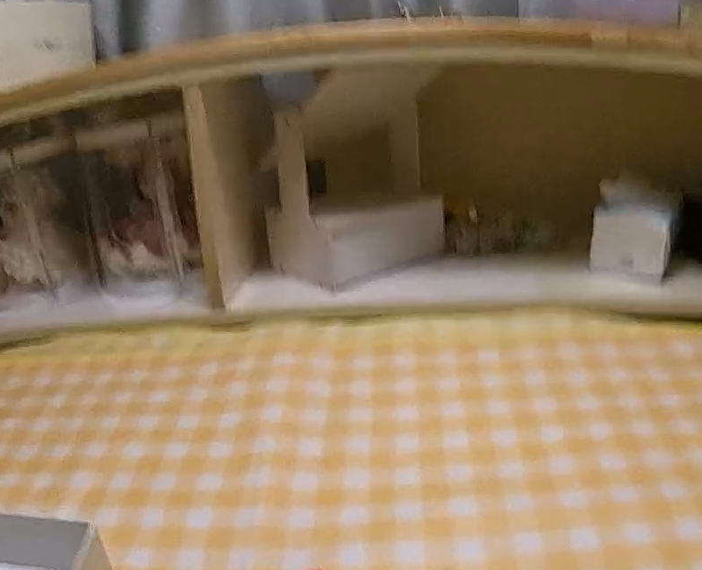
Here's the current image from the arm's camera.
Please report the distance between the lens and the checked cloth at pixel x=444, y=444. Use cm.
50.9
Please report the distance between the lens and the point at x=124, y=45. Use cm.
96.0
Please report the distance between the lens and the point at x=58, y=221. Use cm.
82.2
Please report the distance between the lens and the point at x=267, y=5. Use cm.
90.4
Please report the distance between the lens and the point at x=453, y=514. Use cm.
43.7
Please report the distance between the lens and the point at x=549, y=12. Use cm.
85.8
